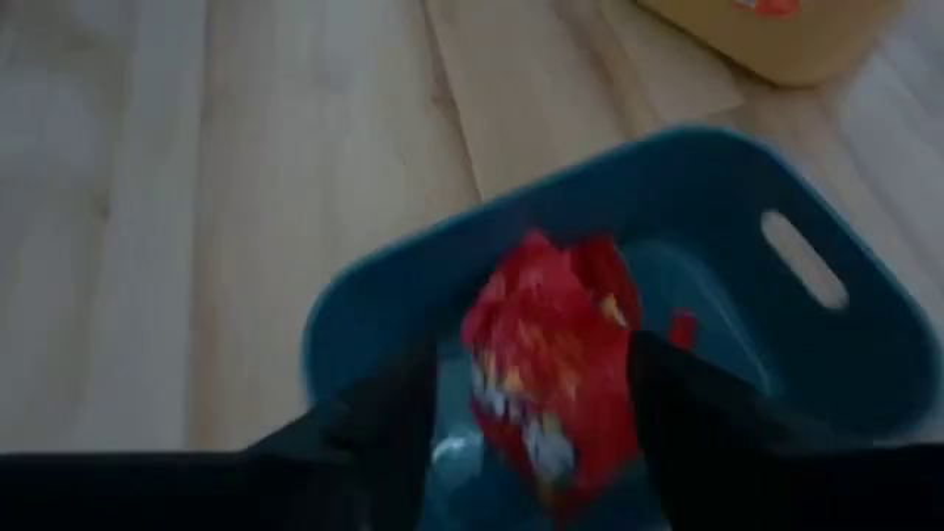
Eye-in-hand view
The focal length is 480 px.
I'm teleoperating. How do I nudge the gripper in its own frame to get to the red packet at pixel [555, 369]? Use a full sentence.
In the end effector's own frame, reaching the red packet at pixel [555, 369] takes a move of 12 mm right, 21 mm down and 25 mm forward.

